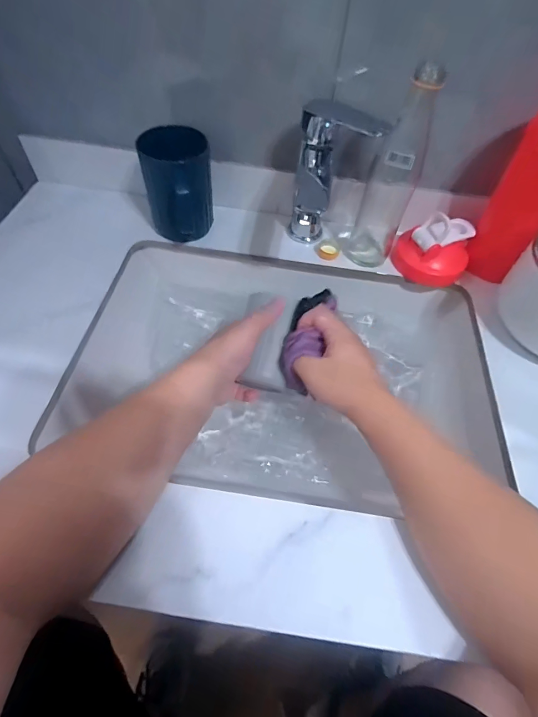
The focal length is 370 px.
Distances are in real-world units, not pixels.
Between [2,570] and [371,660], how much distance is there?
934mm

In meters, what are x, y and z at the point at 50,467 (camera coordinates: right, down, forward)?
(-0.148, 0.074, 0.252)

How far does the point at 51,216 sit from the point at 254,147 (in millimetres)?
287

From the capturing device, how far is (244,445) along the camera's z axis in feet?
1.500

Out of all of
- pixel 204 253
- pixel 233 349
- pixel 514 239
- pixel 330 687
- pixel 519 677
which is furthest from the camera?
pixel 330 687

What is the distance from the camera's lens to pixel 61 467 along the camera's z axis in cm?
25.4

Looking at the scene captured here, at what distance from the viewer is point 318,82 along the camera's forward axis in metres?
0.407

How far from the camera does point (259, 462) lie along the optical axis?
44.1 cm

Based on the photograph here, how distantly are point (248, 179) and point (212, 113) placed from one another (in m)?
0.087

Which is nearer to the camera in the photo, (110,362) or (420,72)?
(420,72)

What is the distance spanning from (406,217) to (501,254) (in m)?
0.140

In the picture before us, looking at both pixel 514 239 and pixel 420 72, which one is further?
pixel 514 239

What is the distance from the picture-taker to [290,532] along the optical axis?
30.7 centimetres

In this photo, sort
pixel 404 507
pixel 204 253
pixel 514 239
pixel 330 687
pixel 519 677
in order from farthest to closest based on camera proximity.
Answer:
pixel 330 687
pixel 204 253
pixel 514 239
pixel 404 507
pixel 519 677

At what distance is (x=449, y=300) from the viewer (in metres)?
0.514

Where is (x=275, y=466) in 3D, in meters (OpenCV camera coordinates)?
(0.008, 0.128, 0.439)

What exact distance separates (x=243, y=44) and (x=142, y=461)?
1.417 ft

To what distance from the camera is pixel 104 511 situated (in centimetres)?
26.1

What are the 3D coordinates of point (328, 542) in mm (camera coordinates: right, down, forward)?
(49, 152, 307)

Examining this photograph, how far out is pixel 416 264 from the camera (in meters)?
0.481

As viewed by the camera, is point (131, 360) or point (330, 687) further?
point (330, 687)

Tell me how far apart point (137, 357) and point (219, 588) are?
29.7 centimetres

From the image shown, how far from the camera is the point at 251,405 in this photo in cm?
49.2
